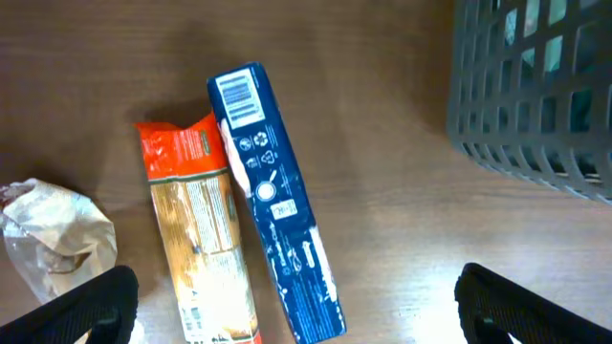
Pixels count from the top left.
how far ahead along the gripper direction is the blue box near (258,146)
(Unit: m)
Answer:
0.185 meters.
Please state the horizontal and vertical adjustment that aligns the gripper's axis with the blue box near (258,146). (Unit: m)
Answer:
Left 0.042 meters, down 0.028 meters.
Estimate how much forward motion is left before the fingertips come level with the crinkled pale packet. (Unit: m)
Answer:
0.181 meters.
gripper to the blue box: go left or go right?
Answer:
Left.
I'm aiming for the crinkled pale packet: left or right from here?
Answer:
Left.
